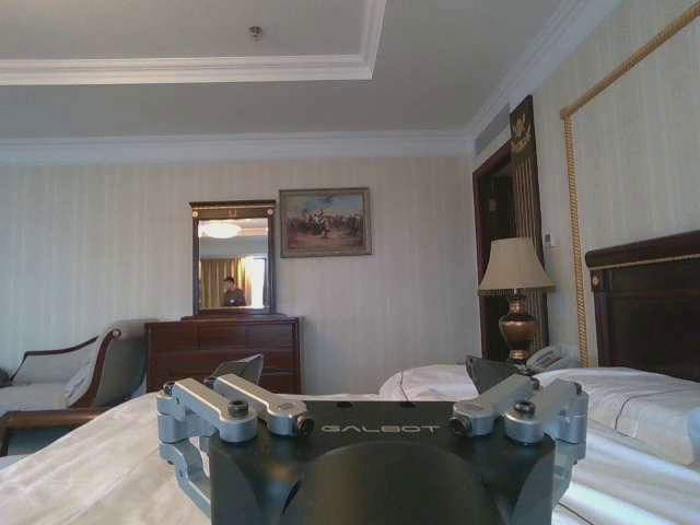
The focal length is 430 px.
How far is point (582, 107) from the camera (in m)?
2.17
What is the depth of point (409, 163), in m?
3.86
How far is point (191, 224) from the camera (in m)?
3.74
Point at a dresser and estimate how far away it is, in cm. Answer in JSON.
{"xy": [188, 347], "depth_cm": 319.9}
